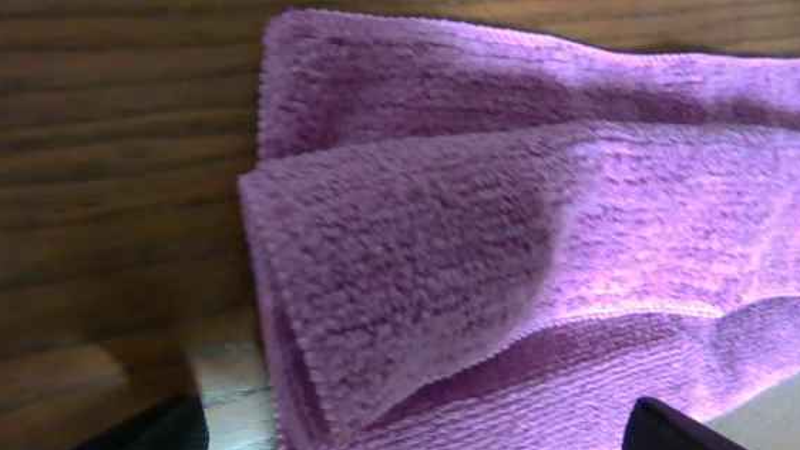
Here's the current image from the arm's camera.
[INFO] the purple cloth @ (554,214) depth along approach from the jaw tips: 25 mm.
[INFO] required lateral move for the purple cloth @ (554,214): Right.
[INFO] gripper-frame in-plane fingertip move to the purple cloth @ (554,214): Right by 33 mm and up by 35 mm.
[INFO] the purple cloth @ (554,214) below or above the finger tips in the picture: Above.
